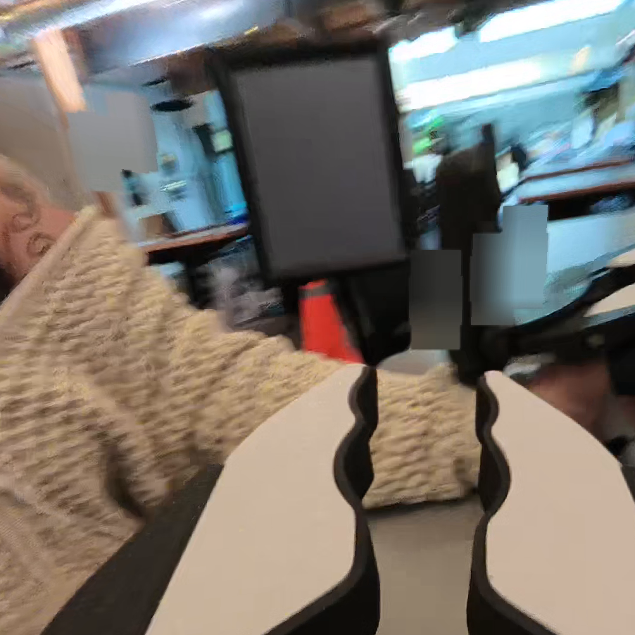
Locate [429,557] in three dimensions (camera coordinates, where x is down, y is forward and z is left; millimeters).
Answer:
(128, 248, -59)

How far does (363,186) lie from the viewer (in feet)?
2.616

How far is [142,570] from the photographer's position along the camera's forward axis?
7.4cm

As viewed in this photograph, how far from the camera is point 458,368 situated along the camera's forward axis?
11.39 inches

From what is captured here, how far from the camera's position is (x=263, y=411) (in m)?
0.358

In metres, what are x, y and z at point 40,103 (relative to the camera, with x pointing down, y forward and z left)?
(-1.828, 5.759, 2.394)

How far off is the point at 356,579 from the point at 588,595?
32 mm

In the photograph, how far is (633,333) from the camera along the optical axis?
0.193m

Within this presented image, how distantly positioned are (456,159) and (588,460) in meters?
0.188

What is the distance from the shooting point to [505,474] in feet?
0.273

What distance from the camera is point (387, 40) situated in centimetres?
78.4

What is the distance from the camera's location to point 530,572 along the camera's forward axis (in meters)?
0.063

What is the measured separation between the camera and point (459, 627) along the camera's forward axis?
0.652ft

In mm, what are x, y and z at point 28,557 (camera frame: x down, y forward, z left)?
(120, 267, 138)
